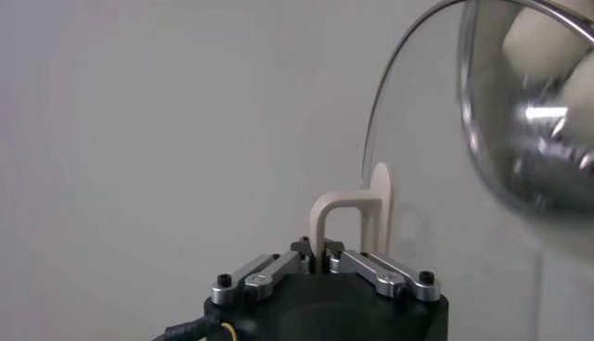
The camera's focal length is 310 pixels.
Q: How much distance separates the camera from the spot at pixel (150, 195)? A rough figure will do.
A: 612 mm
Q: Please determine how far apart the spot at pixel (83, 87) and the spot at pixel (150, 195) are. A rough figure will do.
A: 260 mm
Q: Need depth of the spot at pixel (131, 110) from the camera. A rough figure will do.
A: 599 mm
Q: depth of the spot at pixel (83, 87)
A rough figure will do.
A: 611 mm
